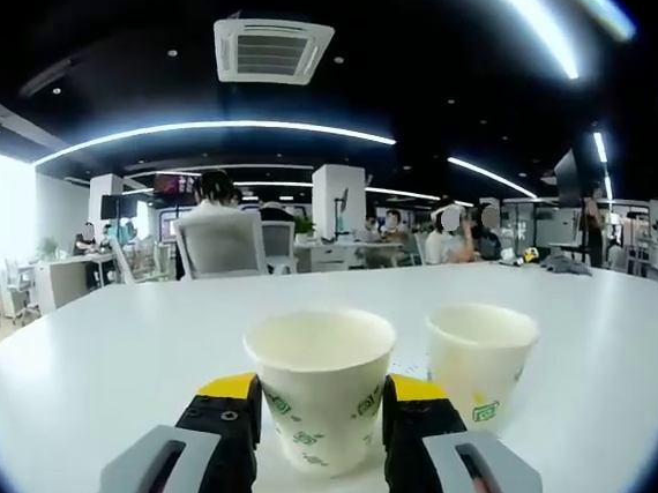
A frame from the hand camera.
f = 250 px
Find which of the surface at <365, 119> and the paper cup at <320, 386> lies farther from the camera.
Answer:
The surface at <365, 119> sits farther back.
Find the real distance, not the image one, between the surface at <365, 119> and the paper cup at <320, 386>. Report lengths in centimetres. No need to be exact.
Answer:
Just about 389 cm.
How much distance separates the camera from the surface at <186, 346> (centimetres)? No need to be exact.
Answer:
Depth: 25 cm.
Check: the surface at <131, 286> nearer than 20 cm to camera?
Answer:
No.
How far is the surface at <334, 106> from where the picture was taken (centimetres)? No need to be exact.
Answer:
I'd estimate 305 cm.
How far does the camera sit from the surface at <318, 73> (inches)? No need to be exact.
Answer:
Its depth is about 91 in.
